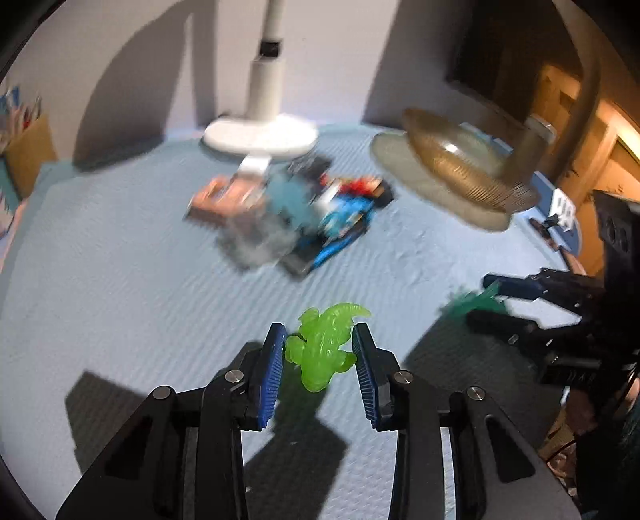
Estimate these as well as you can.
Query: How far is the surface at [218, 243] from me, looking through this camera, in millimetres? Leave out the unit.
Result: 178
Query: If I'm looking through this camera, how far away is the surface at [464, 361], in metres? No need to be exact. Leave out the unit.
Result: 0.15
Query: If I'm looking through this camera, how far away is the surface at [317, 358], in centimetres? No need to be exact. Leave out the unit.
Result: 10
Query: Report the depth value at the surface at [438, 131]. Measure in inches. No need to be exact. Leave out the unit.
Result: 15
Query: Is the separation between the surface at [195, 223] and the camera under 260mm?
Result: Yep.
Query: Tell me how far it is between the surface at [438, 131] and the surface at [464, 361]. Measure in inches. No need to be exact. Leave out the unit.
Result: 17
